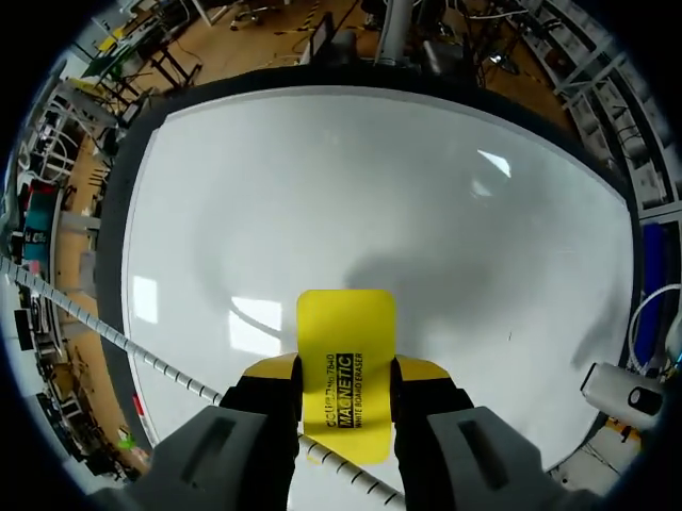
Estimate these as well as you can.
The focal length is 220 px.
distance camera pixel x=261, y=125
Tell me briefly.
The estimated depth of pixel x=261, y=125 from the camera is 18 centimeters.
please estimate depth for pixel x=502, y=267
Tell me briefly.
From where the picture was taken, pixel x=502, y=267 is about 17 centimeters away.
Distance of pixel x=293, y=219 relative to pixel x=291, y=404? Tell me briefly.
Measured in 3D, the distance from pixel x=291, y=404 to pixel x=293, y=219 is 14 centimeters.
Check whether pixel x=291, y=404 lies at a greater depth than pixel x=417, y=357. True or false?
False
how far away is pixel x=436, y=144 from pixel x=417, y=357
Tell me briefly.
From pixel x=417, y=357 to pixel x=436, y=144 it is 19 centimeters.
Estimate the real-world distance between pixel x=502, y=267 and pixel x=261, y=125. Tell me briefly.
Taking depth into account, pixel x=502, y=267 and pixel x=261, y=125 are 27 centimeters apart.
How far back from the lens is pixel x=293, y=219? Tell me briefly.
Pixel x=293, y=219 sits 18 centimeters from the camera.
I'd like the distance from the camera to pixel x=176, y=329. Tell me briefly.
The z-distance from the camera to pixel x=176, y=329 is 18 centimeters.
